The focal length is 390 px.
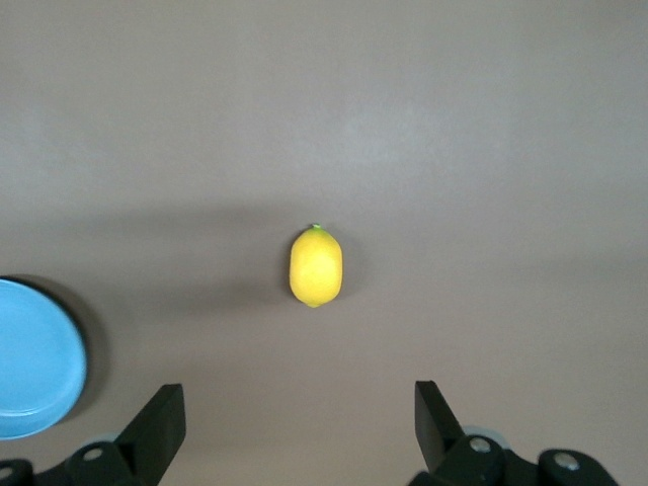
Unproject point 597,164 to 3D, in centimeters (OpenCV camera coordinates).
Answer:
(32.3, -9.5, 46.2)

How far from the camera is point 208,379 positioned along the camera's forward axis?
488 mm

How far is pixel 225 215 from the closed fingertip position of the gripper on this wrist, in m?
0.322

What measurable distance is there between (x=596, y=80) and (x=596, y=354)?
34.1 cm

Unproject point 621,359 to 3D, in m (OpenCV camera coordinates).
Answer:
(0.387, 0.152, 0.510)

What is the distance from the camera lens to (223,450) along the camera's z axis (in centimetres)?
50.7

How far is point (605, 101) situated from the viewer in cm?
44.9

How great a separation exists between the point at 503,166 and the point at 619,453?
1.419 ft

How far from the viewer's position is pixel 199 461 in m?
0.508

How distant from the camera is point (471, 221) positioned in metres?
0.467

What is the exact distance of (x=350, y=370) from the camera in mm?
495

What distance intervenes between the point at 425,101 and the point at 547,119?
14.5cm

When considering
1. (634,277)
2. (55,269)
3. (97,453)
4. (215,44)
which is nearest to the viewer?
(97,453)

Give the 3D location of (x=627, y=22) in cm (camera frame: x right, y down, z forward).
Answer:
(33.5, -24.7, 43.5)

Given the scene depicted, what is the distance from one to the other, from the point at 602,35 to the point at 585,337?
0.361 meters

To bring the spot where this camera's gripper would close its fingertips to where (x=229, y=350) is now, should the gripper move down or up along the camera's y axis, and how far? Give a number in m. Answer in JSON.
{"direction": "down", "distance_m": 0.071}

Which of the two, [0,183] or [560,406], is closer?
[0,183]

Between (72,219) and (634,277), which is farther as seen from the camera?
(634,277)

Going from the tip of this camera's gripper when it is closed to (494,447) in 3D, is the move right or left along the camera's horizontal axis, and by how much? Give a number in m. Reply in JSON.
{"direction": "right", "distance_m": 0.056}

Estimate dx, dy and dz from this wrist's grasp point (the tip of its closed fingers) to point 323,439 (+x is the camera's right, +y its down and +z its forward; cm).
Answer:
(0.7, 19.6, 34.7)

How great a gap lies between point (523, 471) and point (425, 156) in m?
0.390

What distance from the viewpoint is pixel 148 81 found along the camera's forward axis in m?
0.423

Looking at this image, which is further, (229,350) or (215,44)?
(229,350)

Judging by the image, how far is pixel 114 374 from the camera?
0.481m

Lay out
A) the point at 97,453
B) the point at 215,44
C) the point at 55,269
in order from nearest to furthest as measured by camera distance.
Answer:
the point at 97,453
the point at 215,44
the point at 55,269

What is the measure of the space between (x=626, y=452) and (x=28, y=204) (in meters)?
0.825

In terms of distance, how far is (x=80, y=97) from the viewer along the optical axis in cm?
42.3
